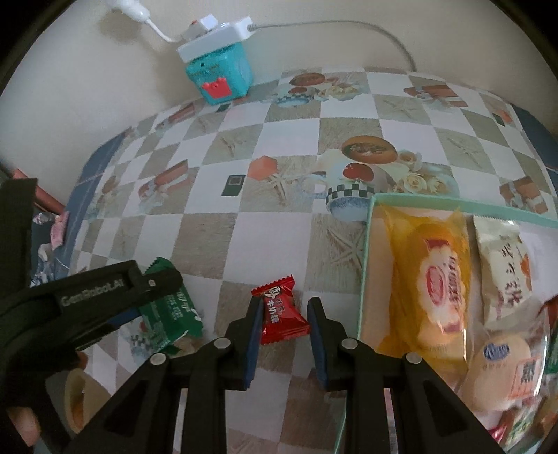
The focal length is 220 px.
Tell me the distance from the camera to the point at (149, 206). about 0.230 metres
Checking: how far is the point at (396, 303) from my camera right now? about 0.117 metres
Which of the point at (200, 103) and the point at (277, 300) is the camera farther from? the point at (200, 103)
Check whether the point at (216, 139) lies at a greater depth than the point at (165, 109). no
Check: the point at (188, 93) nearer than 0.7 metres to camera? yes
